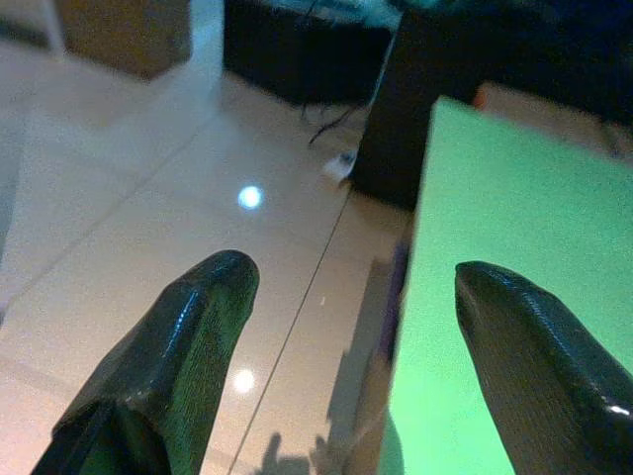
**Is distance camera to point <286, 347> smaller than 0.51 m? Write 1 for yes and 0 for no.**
0

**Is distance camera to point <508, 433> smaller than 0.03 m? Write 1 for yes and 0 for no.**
0

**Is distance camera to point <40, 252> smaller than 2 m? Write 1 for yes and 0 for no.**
1

